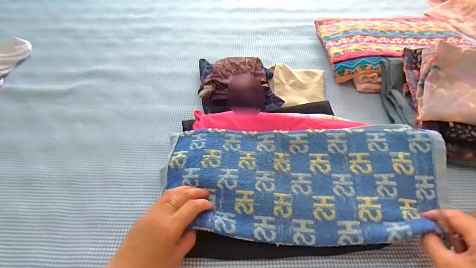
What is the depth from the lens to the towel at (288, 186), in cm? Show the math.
Opposite edges: (163, 189), (445, 182)
Actual size across the view ≈ 41.4 cm
Size in pixels = √((445 - 163)² + (189 - 182)²) = 282 px
Focal length ≈ 260 px
Distance from the camera = focal length · actual size / size in pixels = 260 · 41.4 / 282 = 38.2 cm
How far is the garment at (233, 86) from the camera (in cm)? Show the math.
Opposite edges: (199, 87), (268, 87)
Actual size across the view ≈ 15.2 cm
Size in pixels = 268 - 199 = 69 px
Distance from the camera = focal length · actual size / size in pixels = 260 · 15.2 / 69 = 57.3 cm
